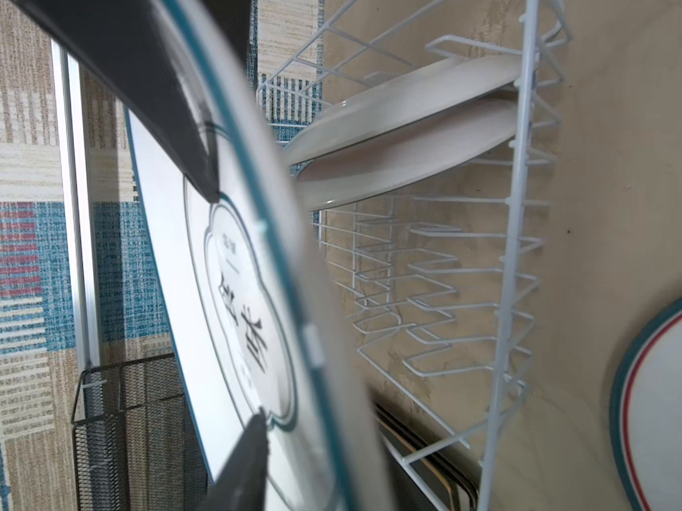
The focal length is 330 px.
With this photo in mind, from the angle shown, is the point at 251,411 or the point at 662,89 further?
the point at 662,89

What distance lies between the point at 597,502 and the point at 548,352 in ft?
0.301

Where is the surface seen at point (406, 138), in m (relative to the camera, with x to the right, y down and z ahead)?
(0.034, -0.060, 0.183)

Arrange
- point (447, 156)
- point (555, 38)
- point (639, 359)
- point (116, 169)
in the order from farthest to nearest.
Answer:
point (116, 169)
point (555, 38)
point (639, 359)
point (447, 156)

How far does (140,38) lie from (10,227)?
55.9cm

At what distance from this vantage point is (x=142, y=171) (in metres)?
0.190

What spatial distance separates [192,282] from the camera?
183 mm

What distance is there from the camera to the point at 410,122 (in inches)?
6.96

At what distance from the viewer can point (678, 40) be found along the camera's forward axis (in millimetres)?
197

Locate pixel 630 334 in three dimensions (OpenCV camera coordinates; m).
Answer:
(0.176, 0.045, 0.225)

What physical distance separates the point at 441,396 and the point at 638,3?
329 millimetres

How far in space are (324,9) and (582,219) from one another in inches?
20.24

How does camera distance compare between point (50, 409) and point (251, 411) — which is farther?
point (50, 409)

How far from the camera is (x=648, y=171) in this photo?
21.2cm

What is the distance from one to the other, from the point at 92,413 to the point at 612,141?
2.222ft

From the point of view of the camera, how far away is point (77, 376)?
19.78 inches

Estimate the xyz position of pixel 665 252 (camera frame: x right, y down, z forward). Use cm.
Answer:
(18.3, -0.2, 20.8)

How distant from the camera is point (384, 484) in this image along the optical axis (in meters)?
0.063

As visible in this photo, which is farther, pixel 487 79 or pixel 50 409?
pixel 50 409

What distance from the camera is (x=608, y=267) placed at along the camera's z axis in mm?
232

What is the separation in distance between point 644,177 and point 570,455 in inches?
7.24

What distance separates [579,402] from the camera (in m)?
0.253

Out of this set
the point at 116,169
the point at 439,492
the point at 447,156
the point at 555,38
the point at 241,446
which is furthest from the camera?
the point at 116,169
